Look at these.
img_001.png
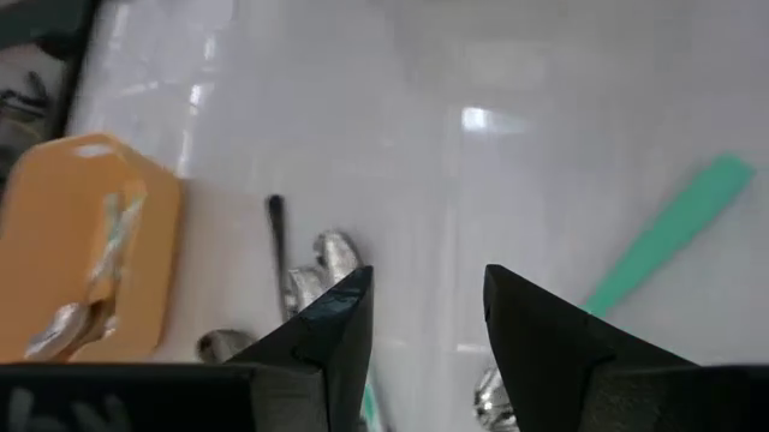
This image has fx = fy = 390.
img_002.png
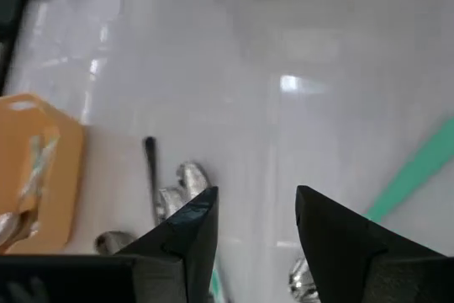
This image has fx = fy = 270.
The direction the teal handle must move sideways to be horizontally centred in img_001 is left.
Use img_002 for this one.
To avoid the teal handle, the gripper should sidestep left.
